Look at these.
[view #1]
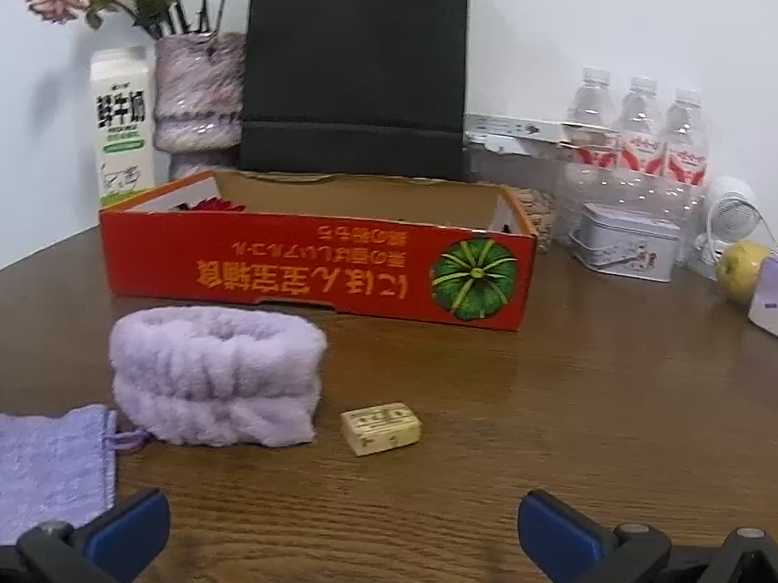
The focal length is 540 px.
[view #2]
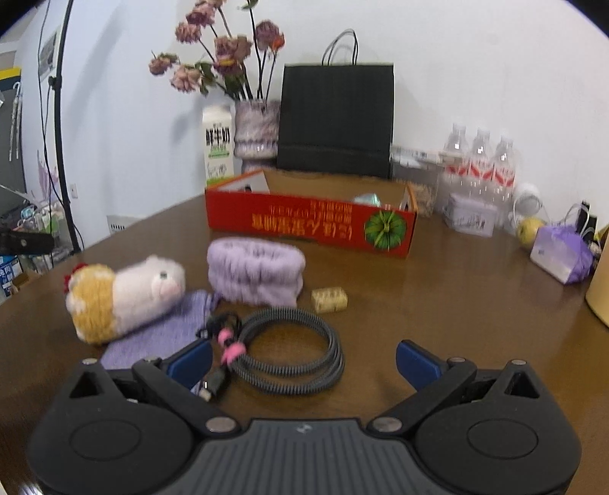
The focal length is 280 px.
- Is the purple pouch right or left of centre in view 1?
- Left.
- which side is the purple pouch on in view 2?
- Left.
